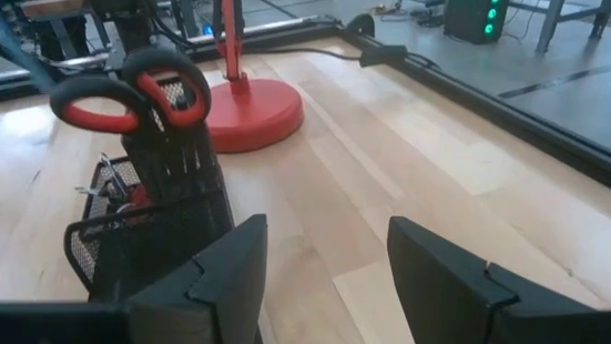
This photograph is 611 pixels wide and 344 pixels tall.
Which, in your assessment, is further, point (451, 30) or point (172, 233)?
point (451, 30)

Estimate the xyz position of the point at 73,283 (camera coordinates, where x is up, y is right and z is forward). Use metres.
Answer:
(-0.081, -0.169, 0.254)

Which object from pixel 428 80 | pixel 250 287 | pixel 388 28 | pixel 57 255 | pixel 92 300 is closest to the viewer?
pixel 250 287

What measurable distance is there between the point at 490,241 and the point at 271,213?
16.7 centimetres

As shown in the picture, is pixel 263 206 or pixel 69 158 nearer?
pixel 263 206

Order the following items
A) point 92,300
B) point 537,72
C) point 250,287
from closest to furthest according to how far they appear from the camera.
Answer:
point 250,287 < point 92,300 < point 537,72

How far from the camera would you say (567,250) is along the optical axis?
24.7 centimetres

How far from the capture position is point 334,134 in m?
0.397

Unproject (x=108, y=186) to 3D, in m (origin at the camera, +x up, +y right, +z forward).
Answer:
(-0.012, -0.157, 0.281)

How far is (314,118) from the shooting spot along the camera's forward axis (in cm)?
43.3

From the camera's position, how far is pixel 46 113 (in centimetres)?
51.5

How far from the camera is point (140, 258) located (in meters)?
0.252

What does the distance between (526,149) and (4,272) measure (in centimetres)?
45.8

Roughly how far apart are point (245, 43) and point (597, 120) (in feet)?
6.484

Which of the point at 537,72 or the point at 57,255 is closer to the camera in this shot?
the point at 57,255

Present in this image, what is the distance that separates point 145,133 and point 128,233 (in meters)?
0.078

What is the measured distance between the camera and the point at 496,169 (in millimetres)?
326

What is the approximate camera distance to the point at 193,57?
641 mm

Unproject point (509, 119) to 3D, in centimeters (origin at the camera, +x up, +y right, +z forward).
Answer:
(5.3, 20.6, 36.9)

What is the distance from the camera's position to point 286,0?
399.8cm

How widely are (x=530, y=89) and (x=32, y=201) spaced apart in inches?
98.76

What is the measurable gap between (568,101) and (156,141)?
7.938 ft

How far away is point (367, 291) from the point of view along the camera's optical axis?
0.231 metres
